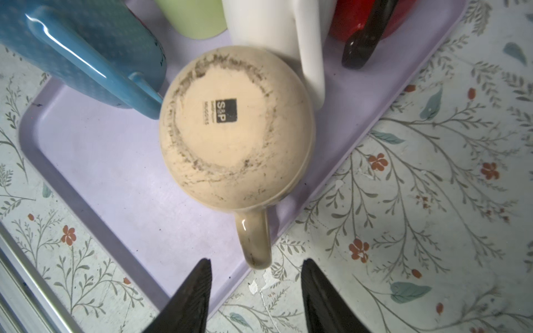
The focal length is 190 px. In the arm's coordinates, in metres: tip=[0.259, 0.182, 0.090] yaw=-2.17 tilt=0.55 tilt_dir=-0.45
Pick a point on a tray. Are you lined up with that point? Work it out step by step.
Tray: pixel (89, 144)
Where the gripper would land: (257, 253)
Gap right in the picture ≈ -0.180 m
Gap up in the picture ≈ 0.076 m
Picture right, in the arm's axes = (cos(yaw), sin(yaw)) = (cos(-2.17), sin(-2.17)) = (-0.564, -0.826)
Picture up, in the arm's axes = (-sin(yaw), cos(yaw)) = (0.826, -0.564)
Move = gap right × picture right + gap up × picture up = -0.180 × (-0.564, -0.826) + 0.076 × (0.826, -0.564) = (0.164, 0.106) m
Target = tip + move = (0.259, 0.182) + (0.164, 0.106) = (0.423, 0.288) m
Distance to move = √(0.164² + 0.106²) = 0.195 m
Lined up (within 0.02 m)? 0.195 ≥ 0.02, so no
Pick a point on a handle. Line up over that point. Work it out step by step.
Handle: pixel (250, 221)
Where the gripper would land: (257, 253)
Gap right in the picture ≈ -0.004 m
Gap up in the picture ≈ 0.019 m
Picture right, in the arm's axes = (cos(yaw), sin(yaw)) = (cos(-2.17), sin(-2.17)) = (-0.564, -0.826)
Picture up, in the arm's axes = (-sin(yaw), cos(yaw)) = (0.826, -0.564)
Move = gap right × picture right + gap up × picture up = -0.004 × (-0.564, -0.826) + 0.019 × (0.826, -0.564) = (0.018, -0.007) m
Target = tip + move = (0.259, 0.182) + (0.018, -0.007) = (0.277, 0.175) m
Distance to move = √(0.018² + (-0.007)²) = 0.019 m
Lined up to begin with (within 0.02 m)? 0.019 < 0.02, so yes
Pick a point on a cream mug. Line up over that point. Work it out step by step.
Cream mug: pixel (237, 119)
Where the gripper would land: (257, 253)
Gap right in the picture ≈ -0.007 m
Gap up in the picture ≈ 0.069 m
Picture right, in the arm's axes = (cos(yaw), sin(yaw)) = (cos(-2.17), sin(-2.17)) = (-0.564, -0.826)
Picture up, in the arm's axes = (-sin(yaw), cos(yaw)) = (0.826, -0.564)
Move = gap right × picture right + gap up × picture up = -0.007 × (-0.564, -0.826) + 0.069 × (0.826, -0.564) = (0.061, -0.033) m
Target = tip + move = (0.259, 0.182) + (0.061, -0.033) = (0.320, 0.149) m
Distance to move = √(0.061² + (-0.033)²) = 0.069 m
Lined up to begin with (within 0.02 m)? 0.069 ≥ 0.02, so no
